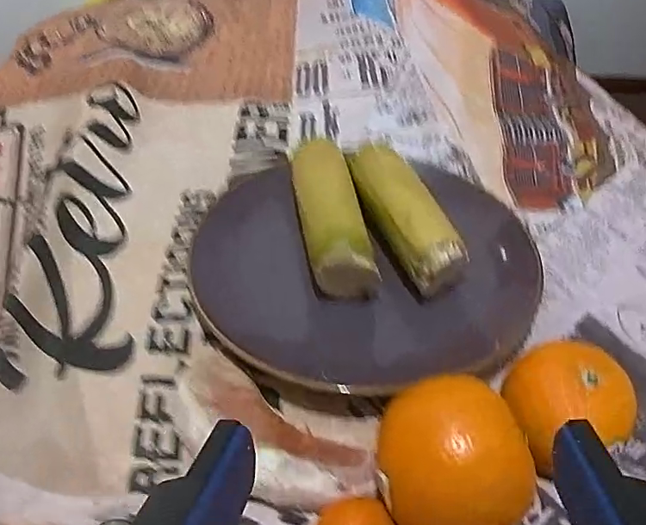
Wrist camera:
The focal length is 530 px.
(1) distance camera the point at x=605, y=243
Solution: 31.1 cm
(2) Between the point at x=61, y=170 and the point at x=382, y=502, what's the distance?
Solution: 29.7 cm
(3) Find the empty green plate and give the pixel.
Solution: not in frame
